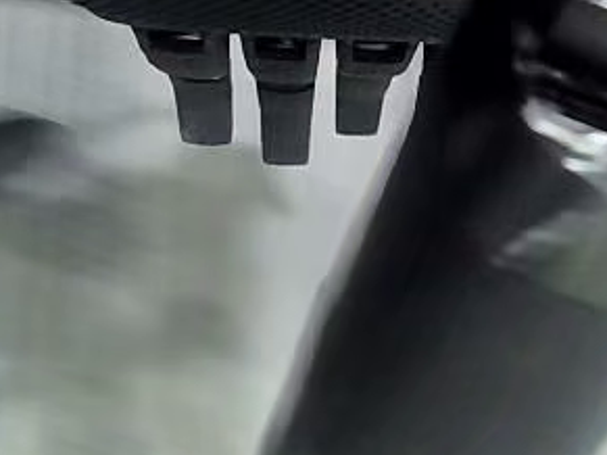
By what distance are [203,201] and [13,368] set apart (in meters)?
0.204

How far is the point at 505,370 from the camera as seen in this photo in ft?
0.225

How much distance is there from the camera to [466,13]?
2.42 inches

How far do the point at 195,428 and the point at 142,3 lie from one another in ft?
1.932

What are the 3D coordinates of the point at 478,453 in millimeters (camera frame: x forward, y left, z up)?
(78, -21, -27)

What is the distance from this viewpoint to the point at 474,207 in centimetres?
6.0

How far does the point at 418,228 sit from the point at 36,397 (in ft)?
1.887

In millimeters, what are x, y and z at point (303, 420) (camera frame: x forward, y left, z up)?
(94, 0, -27)

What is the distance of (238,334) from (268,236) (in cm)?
9.6

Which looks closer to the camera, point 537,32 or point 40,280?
point 537,32

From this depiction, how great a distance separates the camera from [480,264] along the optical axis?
62 millimetres

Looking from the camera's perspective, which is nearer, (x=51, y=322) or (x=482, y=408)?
(x=482, y=408)

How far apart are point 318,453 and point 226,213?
0.538 metres

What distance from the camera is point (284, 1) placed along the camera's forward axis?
71 mm

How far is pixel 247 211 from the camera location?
628 mm

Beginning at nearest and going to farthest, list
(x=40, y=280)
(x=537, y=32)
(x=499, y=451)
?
1. (x=537, y=32)
2. (x=499, y=451)
3. (x=40, y=280)

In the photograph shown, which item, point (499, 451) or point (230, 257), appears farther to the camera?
point (230, 257)

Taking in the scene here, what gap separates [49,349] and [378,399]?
0.548 m

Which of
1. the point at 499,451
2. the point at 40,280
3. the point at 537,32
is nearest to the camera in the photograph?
the point at 537,32

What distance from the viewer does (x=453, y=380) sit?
7.2cm

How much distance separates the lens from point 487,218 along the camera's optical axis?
0.059 meters

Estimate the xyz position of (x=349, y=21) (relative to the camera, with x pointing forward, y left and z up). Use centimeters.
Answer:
(7.3, -0.6, 2.5)

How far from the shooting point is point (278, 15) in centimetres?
7.5
